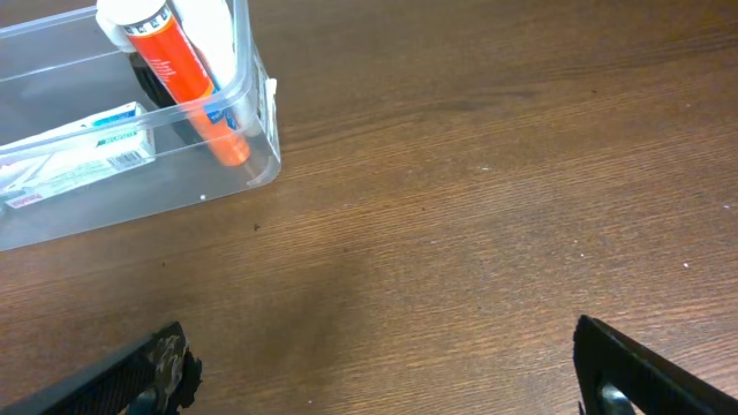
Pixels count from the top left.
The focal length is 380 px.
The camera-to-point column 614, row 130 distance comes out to 28.5cm.
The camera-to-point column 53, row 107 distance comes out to 32.9cm.
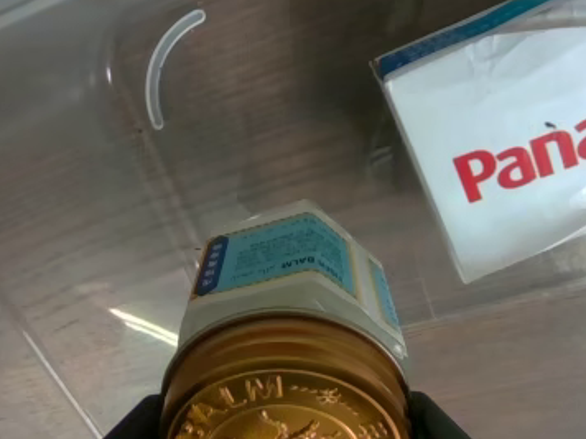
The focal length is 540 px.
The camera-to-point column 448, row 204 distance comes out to 11.1cm.
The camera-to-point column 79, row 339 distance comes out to 17.5cm.
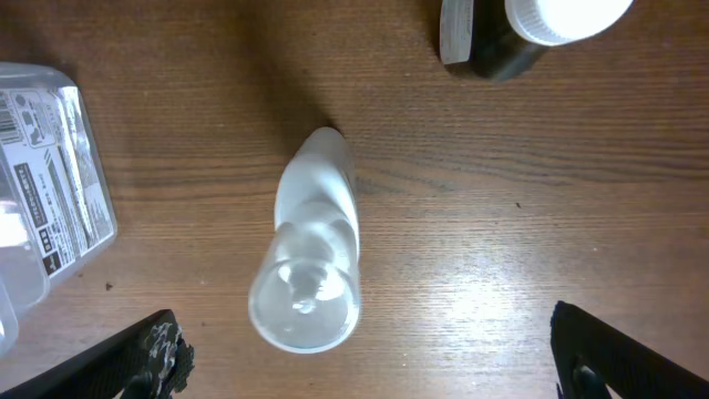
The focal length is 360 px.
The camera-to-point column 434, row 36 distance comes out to 20.3cm.
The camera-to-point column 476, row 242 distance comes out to 24.4cm.
